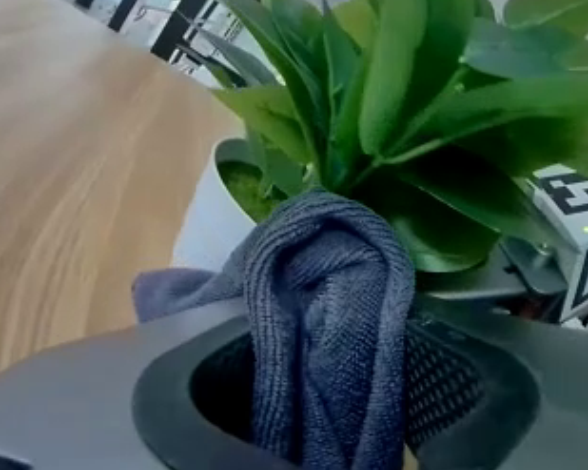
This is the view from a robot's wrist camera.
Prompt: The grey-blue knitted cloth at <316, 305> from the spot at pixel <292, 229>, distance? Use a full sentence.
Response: The vector from the grey-blue knitted cloth at <316, 305> to the spot at pixel <292, 229> has a length of 2.4 cm.

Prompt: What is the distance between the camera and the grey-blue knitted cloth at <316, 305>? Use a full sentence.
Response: The photo places the grey-blue knitted cloth at <316, 305> at a depth of 8.9 cm.

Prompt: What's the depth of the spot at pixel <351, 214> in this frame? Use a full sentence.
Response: The spot at pixel <351, 214> has a depth from the camera of 8.6 cm.

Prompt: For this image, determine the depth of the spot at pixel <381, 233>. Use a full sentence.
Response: Along the camera's viewing axis, the spot at pixel <381, 233> is 8.6 cm out.

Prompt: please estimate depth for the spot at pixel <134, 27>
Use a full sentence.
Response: In camera coordinates, the spot at pixel <134, 27> has a depth of 65.2 cm.

